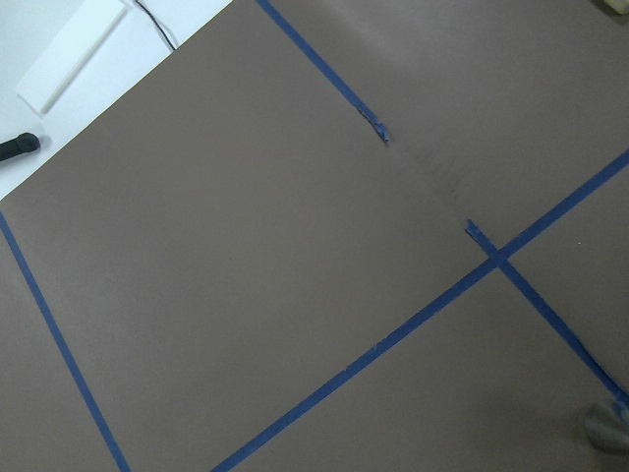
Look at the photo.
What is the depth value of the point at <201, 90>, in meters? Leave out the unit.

0.504

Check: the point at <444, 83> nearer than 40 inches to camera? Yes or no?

yes

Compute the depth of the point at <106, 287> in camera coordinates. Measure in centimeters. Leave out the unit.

48.8

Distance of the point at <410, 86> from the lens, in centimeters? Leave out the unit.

44.8

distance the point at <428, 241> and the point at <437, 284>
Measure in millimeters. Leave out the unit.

40

